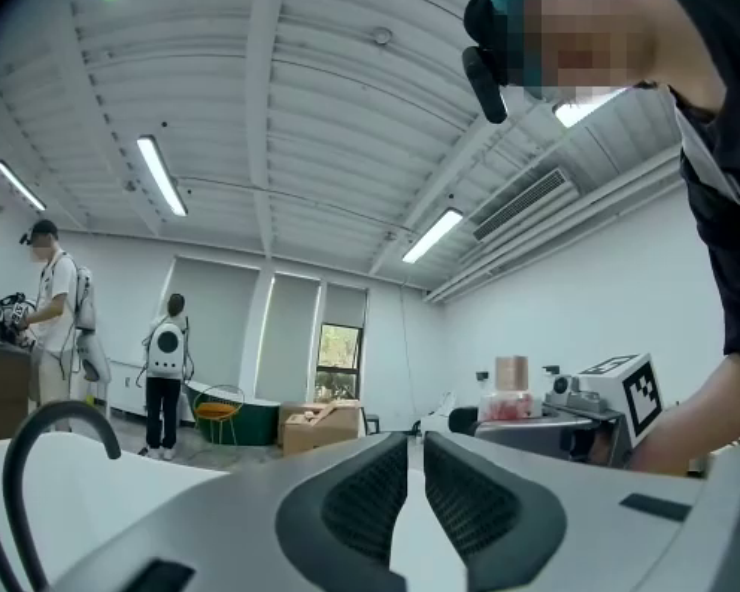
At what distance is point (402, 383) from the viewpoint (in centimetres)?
382.6

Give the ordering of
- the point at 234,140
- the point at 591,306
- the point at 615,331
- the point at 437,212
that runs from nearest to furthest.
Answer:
1. the point at 615,331
2. the point at 591,306
3. the point at 234,140
4. the point at 437,212

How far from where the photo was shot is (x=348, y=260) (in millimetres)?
4065

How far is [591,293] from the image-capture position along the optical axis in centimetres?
174.5

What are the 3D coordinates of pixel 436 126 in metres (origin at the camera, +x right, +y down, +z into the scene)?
(0.523, -1.521, 1.701)

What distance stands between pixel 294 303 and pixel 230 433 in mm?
2227

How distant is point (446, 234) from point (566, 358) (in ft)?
7.459

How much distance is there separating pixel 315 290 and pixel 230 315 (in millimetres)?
1494

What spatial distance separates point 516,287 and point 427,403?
260.0 centimetres

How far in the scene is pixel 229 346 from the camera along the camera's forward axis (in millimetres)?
3352

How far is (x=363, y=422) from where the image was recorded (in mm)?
2273

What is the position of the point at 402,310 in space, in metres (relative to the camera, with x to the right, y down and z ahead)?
(0.616, 0.287, 4.323)

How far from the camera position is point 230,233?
140.28 inches

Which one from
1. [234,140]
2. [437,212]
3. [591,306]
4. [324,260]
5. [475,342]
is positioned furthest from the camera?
[324,260]

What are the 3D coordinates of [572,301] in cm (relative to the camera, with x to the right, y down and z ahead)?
(229.5, 1.8, 195.9)

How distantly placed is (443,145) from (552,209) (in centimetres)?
135.1

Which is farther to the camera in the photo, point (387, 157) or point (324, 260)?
point (324, 260)

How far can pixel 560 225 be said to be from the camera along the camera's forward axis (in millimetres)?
1983

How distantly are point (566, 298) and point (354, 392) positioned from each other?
3.548 m

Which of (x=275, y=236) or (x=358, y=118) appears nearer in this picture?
(x=358, y=118)

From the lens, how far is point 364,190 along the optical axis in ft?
8.425

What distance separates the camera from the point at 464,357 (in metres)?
3.554

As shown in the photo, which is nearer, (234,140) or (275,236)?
(234,140)
